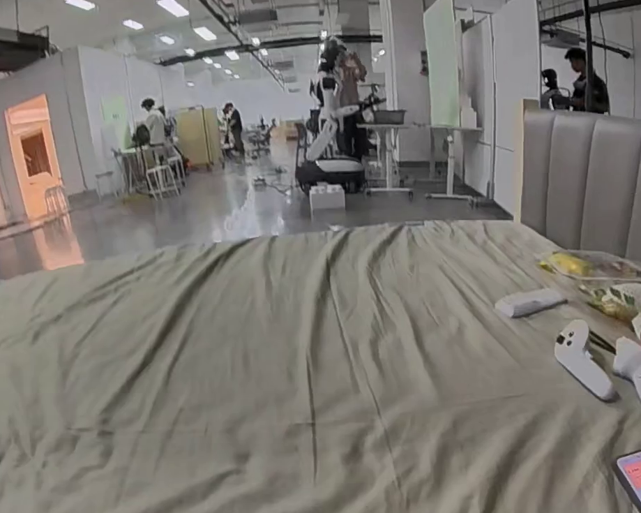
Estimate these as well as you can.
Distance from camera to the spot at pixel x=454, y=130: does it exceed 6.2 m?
no
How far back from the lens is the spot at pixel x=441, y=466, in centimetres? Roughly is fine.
34
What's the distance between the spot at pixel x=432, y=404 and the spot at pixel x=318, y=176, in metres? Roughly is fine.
3.79
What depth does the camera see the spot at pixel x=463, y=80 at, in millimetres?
3756
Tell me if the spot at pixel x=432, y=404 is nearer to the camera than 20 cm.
no
